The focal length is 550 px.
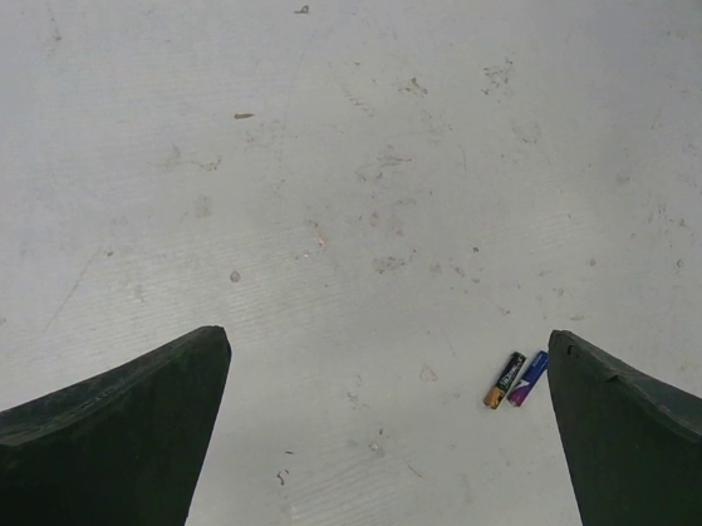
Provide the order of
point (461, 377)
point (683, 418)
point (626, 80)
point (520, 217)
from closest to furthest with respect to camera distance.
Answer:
point (683, 418)
point (461, 377)
point (520, 217)
point (626, 80)

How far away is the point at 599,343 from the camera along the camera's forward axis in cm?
38.5

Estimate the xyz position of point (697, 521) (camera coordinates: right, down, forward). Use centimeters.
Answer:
(4.6, 3.5, 6.7)

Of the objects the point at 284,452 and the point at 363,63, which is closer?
the point at 284,452

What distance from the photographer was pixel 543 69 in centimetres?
41.8

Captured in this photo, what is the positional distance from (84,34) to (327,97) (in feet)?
0.53

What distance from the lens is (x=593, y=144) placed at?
41.3 centimetres

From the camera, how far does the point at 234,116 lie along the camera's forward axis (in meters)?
0.38

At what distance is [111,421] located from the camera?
0.310 ft

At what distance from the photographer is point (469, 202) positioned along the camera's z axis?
391 millimetres

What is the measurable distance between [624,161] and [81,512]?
0.43 meters

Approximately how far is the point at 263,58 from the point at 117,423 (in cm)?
33.8

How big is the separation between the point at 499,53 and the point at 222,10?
0.20 meters

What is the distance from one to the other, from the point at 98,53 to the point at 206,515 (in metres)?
0.30

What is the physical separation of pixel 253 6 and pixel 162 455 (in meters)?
0.36

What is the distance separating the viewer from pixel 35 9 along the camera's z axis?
0.37m

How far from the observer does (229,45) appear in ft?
1.27

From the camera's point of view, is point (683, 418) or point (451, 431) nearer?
point (683, 418)

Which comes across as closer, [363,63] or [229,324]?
[229,324]

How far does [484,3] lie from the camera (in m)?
0.42

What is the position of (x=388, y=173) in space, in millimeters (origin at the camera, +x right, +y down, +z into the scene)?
(28, -63, 386)

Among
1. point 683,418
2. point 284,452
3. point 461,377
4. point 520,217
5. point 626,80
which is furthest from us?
point 626,80

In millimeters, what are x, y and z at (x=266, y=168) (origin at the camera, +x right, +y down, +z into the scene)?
(-55, -63, 375)
